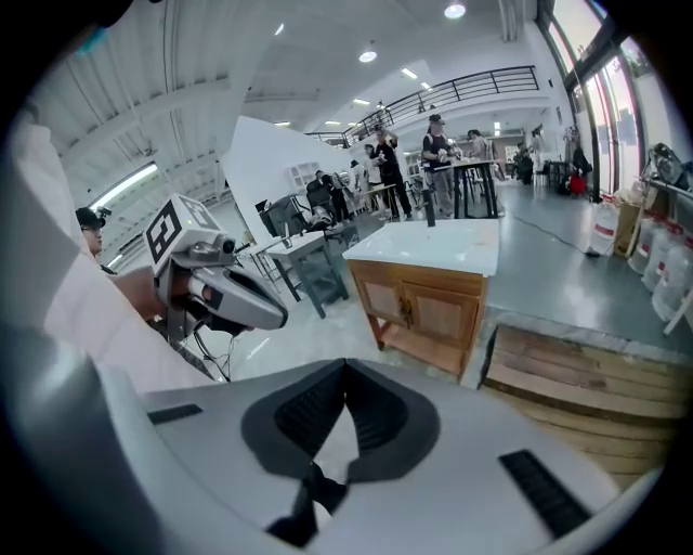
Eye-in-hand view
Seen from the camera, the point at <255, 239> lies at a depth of 2735 mm.
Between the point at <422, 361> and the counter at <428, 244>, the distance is 775 mm.
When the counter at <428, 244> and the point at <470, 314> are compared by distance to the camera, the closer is the point at <470, 314>.
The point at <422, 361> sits 936 mm from the camera.
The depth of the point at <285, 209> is 2546 mm.
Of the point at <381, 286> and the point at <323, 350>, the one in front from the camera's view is the point at <381, 286>.
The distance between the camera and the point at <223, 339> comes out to 1848 mm.
